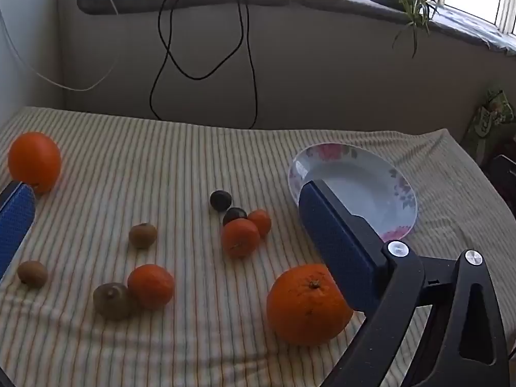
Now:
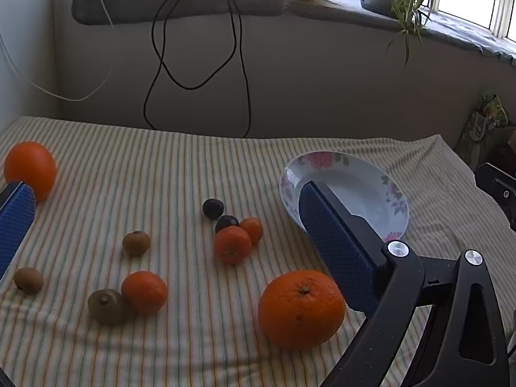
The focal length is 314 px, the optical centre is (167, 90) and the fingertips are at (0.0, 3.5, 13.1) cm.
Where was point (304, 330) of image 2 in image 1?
[313, 324]
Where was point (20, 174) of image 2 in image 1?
[24, 165]
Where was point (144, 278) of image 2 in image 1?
[151, 272]
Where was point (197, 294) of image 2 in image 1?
[204, 288]
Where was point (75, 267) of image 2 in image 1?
[80, 260]
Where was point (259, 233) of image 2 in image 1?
[267, 226]
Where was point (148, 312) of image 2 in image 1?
[154, 306]
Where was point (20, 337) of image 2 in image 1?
[23, 333]
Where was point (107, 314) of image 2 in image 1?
[113, 309]
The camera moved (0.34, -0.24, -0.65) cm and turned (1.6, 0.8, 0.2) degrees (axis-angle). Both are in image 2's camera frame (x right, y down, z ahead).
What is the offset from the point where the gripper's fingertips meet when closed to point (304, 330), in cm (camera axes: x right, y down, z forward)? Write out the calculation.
Match in image 1: (313, 324)
Lens distortion: too large to triangulate
Depth by eye ≈ 15.7 cm
Right of the camera ≈ 9.6 cm
Down from the camera ≈ 16.9 cm
Offset = (right, down, depth) - fingertips = (9.6, 16.9, 15.7) - (0.0, 3.5, 13.1) = (9.6, 13.4, 2.6) cm
Between the fingers? no
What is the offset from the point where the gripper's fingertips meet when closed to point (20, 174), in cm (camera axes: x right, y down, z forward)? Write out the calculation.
Match in image 1: (24, 165)
Lens distortion: too large to triangulate
Depth by eye ≈ 31.1 cm
Right of the camera ≈ -16.3 cm
Down from the camera ≈ 9.3 cm
Offset = (right, down, depth) - fingertips = (-16.3, 9.3, 31.1) - (0.0, 3.5, 13.1) = (-16.3, 5.8, 18.0) cm
Between the fingers? no
